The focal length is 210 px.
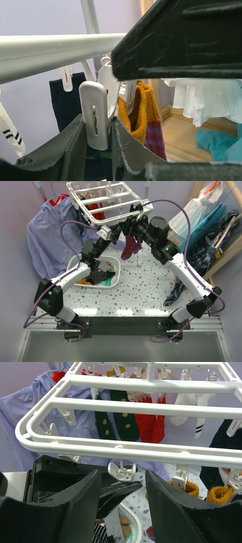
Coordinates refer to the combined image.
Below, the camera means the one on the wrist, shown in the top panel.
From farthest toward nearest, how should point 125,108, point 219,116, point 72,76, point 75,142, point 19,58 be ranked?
point 219,116 > point 72,76 > point 125,108 > point 75,142 > point 19,58

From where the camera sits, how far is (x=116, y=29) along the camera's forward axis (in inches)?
24.68

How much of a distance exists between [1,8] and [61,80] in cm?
22.2

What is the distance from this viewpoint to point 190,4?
0.077 meters

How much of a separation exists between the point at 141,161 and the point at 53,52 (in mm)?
56

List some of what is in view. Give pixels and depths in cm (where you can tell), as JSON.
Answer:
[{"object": "orange cuff", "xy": [148, 116]}, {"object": "white clip", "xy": [95, 111], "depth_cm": 11.8}]

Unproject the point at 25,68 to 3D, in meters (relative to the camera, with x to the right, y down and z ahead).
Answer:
(-0.035, -0.008, 0.075)

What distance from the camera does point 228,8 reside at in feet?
0.241

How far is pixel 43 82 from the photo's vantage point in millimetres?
505

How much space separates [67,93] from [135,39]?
275 mm

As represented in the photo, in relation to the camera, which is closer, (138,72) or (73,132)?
(138,72)

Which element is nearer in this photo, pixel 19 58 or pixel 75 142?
pixel 19 58

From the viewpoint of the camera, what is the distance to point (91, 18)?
31.2cm

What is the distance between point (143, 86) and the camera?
19.5cm

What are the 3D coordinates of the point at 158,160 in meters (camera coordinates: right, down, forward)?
(0.014, 0.025, 0.077)

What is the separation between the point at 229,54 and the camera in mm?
77

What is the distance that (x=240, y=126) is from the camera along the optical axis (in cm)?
53.6
